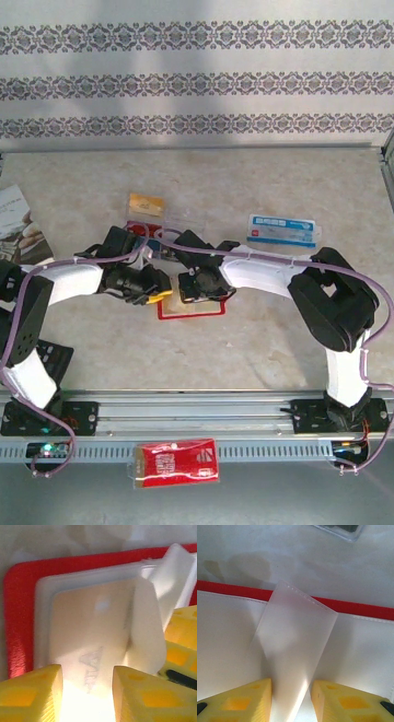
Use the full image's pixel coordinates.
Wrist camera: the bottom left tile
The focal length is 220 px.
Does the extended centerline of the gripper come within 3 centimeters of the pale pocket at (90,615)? Yes.
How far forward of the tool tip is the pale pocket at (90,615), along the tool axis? 16 millimeters.
